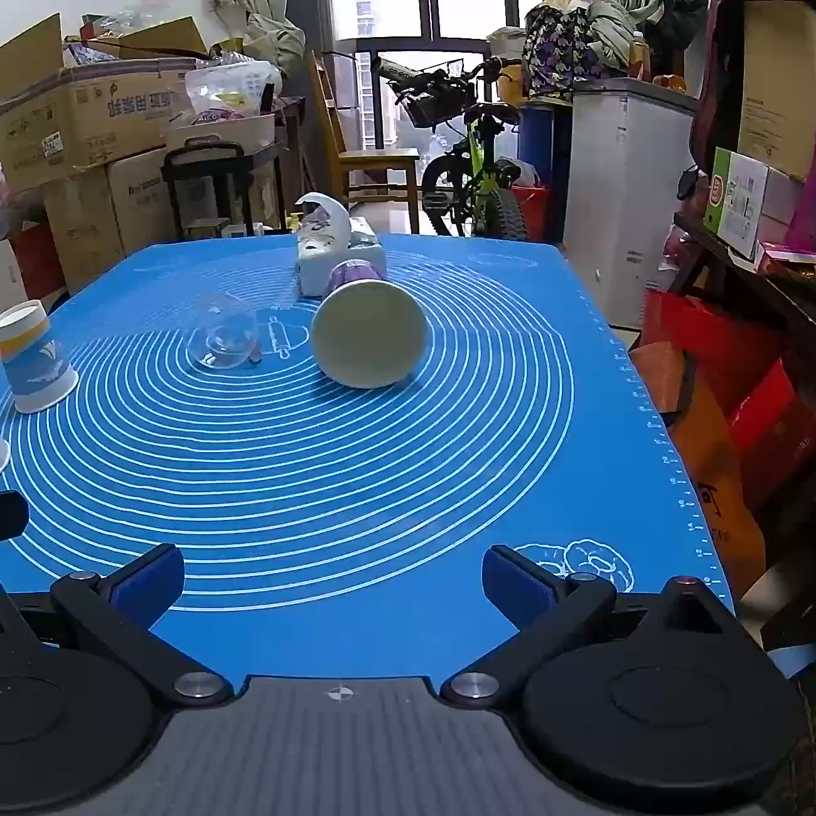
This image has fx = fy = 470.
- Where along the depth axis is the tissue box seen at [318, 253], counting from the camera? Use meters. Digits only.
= 0.444
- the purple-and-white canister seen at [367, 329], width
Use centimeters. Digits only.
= 7.9
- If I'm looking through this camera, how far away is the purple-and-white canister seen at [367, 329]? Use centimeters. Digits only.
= 31.5
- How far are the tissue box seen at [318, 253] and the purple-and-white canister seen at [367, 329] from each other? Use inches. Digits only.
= 7.0
